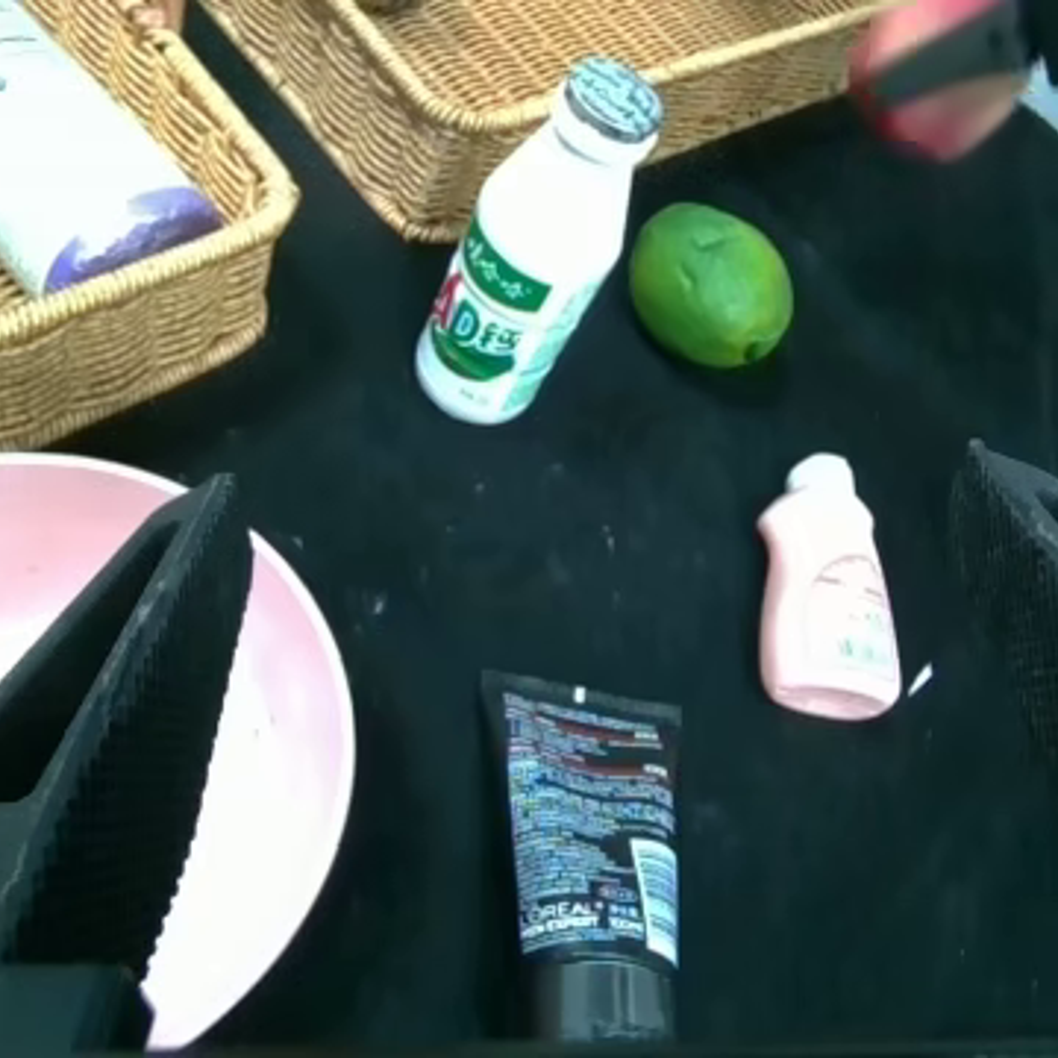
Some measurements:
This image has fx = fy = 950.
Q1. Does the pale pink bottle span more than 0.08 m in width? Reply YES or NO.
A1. NO.

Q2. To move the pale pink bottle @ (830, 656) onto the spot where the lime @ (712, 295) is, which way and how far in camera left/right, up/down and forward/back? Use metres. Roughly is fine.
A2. Left by 0.03 m, up by 0.15 m, forward by 0.05 m.

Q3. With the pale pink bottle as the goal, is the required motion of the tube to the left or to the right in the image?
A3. Right.

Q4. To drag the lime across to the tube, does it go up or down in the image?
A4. Down.

